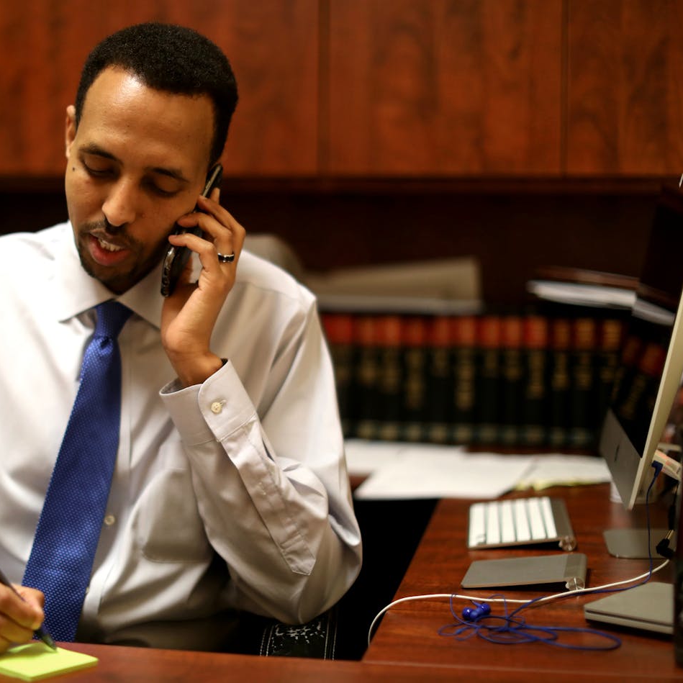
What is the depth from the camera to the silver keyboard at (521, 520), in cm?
148.4
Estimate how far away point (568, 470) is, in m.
1.943
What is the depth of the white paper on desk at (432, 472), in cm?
194.6
